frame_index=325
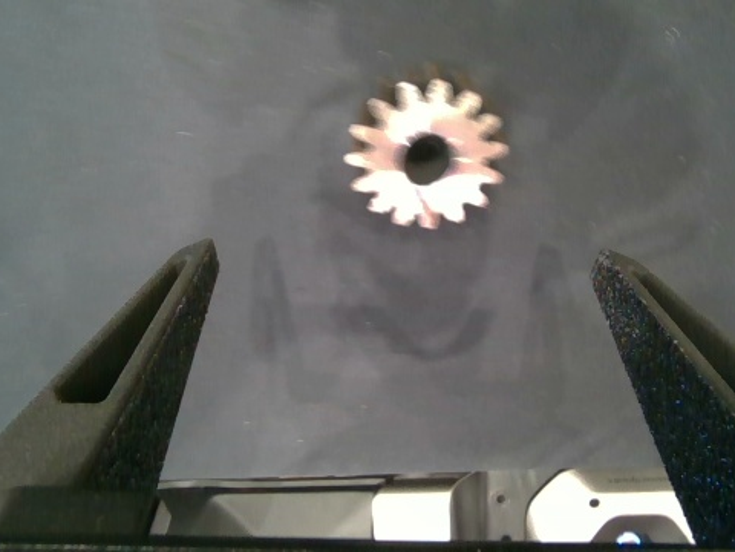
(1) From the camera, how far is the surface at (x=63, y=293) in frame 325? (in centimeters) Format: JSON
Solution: {"estimate_cm": 19.5}
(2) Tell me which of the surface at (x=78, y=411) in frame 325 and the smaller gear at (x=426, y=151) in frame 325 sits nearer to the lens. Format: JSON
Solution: {"estimate": "surface at (x=78, y=411) in frame 325"}
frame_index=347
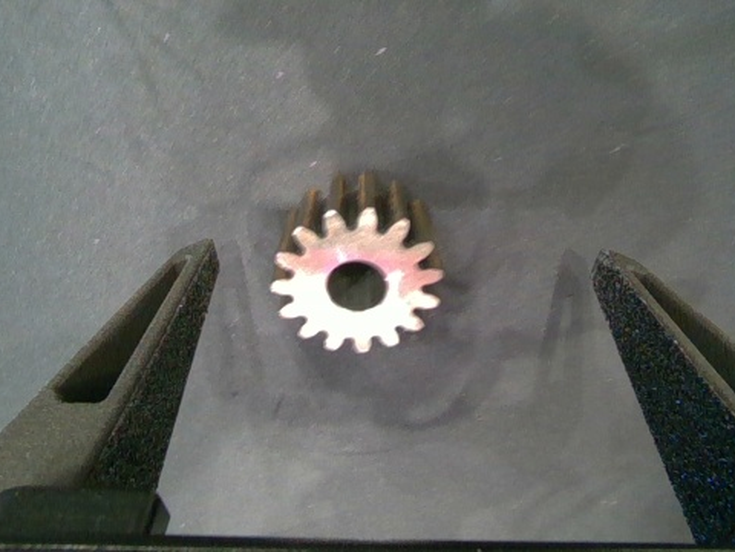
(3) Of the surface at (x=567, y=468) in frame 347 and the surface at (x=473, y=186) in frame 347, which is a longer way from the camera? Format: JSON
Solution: {"estimate": "surface at (x=567, y=468) in frame 347"}
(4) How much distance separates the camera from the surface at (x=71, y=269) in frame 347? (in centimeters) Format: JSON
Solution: {"estimate_cm": 14.6}
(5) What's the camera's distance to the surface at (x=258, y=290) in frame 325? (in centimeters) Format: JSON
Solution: {"estimate_cm": 19.2}
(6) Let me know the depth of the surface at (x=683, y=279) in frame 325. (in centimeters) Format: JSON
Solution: {"estimate_cm": 18.5}
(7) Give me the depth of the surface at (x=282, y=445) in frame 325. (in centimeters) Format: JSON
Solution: {"estimate_cm": 24.8}
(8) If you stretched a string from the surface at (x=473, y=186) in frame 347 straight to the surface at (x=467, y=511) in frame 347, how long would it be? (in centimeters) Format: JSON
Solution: {"estimate_cm": 15.0}
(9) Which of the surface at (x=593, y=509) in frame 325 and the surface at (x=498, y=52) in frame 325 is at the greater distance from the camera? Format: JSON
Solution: {"estimate": "surface at (x=593, y=509) in frame 325"}
